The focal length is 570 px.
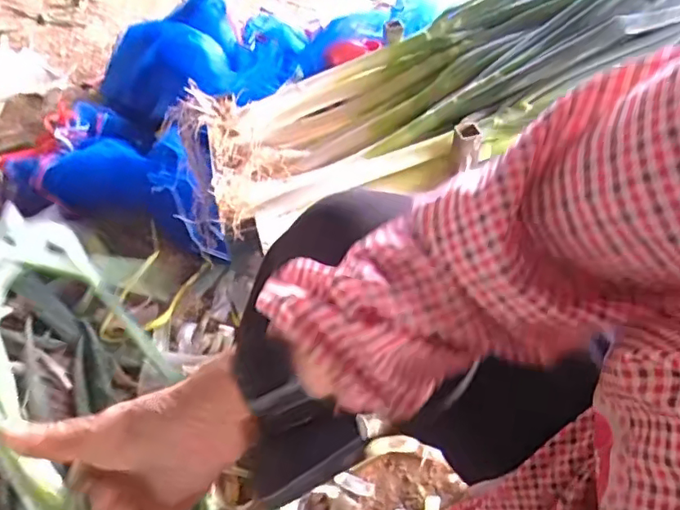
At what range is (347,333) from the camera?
0.333 metres

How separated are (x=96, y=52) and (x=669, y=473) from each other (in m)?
1.690

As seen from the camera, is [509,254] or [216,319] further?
[216,319]

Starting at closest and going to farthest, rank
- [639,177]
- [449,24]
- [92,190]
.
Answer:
[639,177]
[449,24]
[92,190]

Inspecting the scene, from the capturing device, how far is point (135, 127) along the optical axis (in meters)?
1.173

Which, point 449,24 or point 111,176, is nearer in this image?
point 449,24

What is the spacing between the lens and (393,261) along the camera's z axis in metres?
0.344

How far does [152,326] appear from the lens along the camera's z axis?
972mm

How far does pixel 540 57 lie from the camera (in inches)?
27.05

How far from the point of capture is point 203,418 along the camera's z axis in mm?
351

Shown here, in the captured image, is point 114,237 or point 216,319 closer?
point 216,319

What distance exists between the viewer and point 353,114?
32.34 inches

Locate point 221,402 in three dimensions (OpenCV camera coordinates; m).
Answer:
(-0.069, 0.087, 0.350)

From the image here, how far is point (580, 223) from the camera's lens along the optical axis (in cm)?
29.0

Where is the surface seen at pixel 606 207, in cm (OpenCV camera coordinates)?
(13.5, -2.4, 27.5)

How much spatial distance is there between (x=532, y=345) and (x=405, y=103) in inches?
19.04

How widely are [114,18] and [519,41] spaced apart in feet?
4.478

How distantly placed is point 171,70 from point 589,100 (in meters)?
1.075

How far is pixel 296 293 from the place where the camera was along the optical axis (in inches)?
13.70

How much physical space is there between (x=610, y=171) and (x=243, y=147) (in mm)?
608

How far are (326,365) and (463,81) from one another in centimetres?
53.1

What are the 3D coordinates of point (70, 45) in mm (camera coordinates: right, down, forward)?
(-745, -587, 1644)

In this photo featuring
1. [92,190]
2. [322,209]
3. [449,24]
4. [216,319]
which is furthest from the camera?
[92,190]
